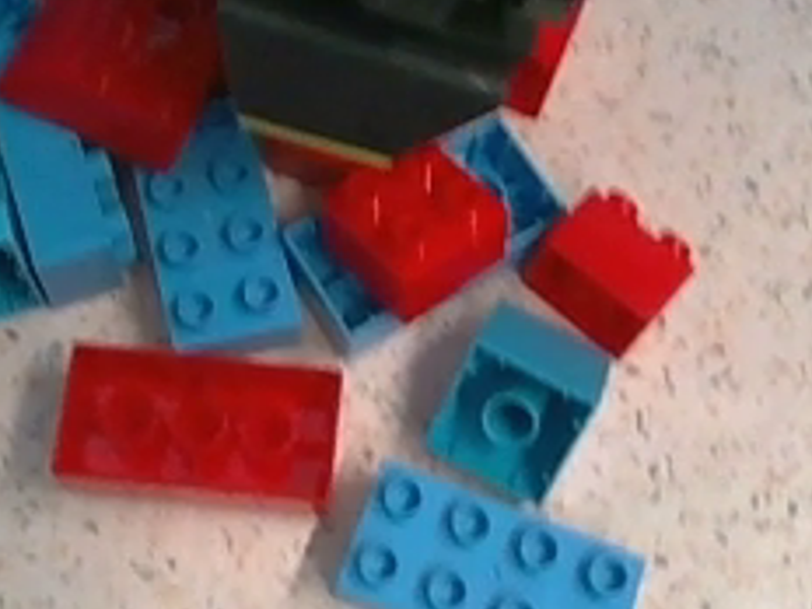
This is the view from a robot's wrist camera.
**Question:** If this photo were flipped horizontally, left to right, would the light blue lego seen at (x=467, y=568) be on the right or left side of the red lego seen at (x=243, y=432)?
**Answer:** Left

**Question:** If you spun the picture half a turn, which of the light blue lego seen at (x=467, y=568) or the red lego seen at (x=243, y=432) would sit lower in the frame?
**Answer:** The red lego

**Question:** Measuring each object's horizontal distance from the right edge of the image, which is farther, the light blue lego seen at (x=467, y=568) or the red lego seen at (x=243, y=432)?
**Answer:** The red lego

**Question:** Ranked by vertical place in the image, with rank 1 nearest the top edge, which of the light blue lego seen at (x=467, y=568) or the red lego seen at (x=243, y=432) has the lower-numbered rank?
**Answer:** The red lego

